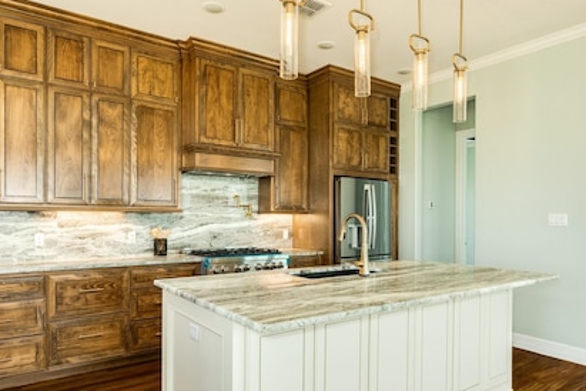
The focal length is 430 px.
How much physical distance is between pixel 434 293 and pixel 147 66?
3.14 meters

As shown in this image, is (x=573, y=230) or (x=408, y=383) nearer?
(x=408, y=383)

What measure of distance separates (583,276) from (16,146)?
4.53 metres

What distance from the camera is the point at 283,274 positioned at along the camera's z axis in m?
2.61

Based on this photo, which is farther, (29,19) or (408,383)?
(29,19)

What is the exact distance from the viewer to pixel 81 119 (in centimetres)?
356

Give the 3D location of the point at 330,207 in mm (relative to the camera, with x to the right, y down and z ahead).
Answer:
(387, 134, 4475)

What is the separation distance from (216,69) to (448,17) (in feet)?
6.71

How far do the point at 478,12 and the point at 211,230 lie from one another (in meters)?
3.06

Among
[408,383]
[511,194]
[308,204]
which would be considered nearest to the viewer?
[408,383]

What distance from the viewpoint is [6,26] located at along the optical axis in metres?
3.28

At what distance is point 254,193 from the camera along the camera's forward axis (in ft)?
15.7

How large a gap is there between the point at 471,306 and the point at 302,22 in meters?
2.48

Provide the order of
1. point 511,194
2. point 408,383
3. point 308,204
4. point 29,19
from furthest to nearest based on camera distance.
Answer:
point 308,204 → point 511,194 → point 29,19 → point 408,383

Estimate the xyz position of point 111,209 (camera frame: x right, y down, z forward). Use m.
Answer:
(-1.51, 0.12, 3.68)

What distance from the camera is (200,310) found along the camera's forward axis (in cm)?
198

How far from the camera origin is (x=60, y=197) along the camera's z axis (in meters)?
3.44

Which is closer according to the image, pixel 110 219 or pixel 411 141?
pixel 110 219

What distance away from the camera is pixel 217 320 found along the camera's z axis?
1.82m

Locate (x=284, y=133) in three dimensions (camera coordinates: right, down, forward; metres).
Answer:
(-0.08, -0.64, 4.61)

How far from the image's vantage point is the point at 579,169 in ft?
11.5

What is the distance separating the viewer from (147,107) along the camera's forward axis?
3.89m

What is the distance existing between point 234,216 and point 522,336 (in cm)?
302
